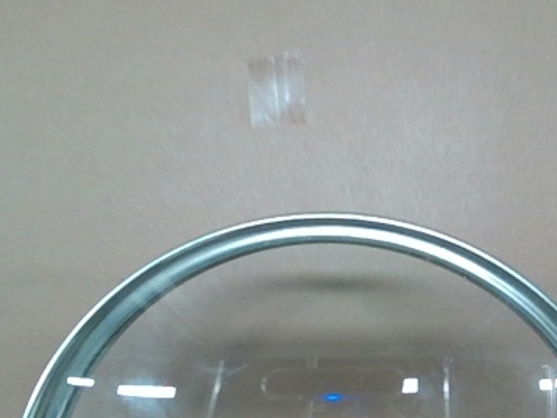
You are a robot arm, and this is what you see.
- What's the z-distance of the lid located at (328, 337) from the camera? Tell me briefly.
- I'd estimate 25.6 cm.
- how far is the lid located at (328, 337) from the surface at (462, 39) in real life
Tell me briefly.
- ~13.9 cm
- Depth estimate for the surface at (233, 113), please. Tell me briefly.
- Roughly 26.4 cm from the viewpoint.
